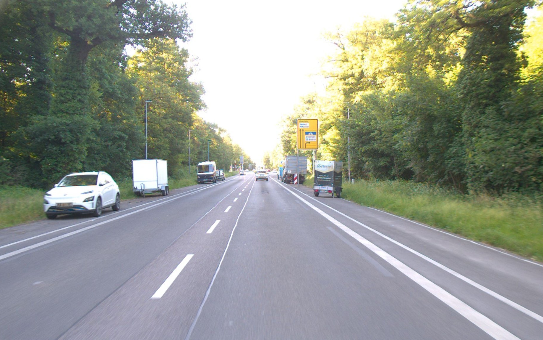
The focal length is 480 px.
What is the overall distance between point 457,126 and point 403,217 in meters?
10.8

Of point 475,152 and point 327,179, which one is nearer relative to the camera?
point 475,152

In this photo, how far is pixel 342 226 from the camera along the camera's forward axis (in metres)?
13.7

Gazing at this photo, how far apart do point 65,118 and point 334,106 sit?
150 ft

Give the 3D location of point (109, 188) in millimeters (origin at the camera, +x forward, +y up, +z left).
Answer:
(18567, -690, 6302)

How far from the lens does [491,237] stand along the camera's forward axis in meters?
11.0

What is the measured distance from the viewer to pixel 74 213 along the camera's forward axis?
16328mm

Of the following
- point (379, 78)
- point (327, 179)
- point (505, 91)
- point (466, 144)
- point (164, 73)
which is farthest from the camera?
point (164, 73)

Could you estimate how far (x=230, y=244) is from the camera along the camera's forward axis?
10.1 m

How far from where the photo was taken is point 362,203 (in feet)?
79.6

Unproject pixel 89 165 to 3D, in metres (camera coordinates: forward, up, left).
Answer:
(40.13, 0.38, 15.31)

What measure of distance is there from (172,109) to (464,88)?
46.8 m

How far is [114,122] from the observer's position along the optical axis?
153ft

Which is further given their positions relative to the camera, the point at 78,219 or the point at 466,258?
the point at 78,219

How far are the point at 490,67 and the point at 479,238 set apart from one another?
12.9 m

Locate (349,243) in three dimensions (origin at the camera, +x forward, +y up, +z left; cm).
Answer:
(1048, -152, -172)

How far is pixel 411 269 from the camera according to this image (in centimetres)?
776

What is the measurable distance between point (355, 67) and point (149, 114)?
24904mm

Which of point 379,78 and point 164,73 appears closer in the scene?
point 379,78

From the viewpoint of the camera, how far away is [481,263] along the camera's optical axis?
8476 mm

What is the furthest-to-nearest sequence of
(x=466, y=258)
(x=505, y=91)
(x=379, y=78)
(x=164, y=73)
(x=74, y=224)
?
(x=164, y=73)
(x=379, y=78)
(x=505, y=91)
(x=74, y=224)
(x=466, y=258)

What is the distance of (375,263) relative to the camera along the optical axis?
26.8 feet

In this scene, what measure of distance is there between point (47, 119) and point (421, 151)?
23890mm
